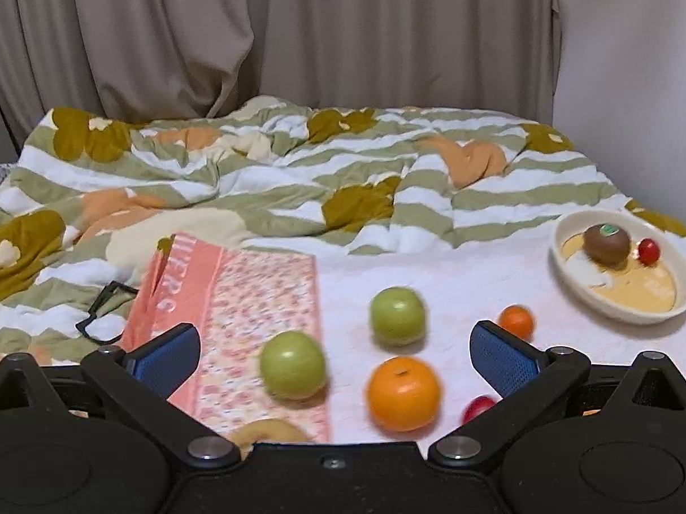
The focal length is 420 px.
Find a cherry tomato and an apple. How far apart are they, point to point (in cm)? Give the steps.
Cherry tomato: pixel (650, 253), depth ≈ 41.2 cm
Apple: pixel (292, 360), depth ≈ 30.7 cm
Offset in the image plane ≈ 42.6 cm
Depth offset = 41.2 − 30.7 = 10.5 cm
Straight-line distance = √(offset in the image plane² + depth offset²) = √(42.6² + 10.5²) = 43.9 cm
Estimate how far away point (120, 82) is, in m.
1.229
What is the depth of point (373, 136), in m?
1.184
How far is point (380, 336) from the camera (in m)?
0.354
